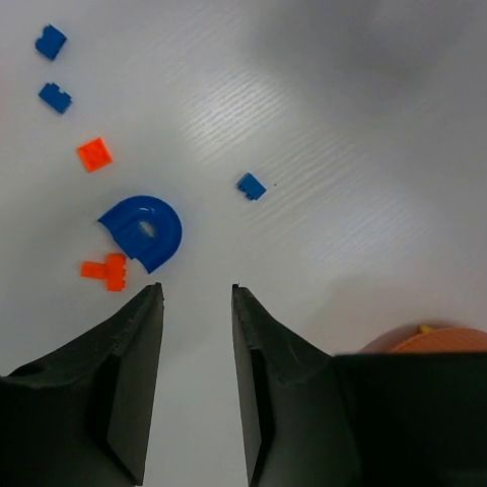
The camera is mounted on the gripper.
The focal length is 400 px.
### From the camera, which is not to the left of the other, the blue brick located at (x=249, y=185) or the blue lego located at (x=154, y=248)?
the blue brick

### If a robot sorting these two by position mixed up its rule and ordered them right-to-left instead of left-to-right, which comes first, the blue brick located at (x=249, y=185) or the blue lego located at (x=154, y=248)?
the blue brick

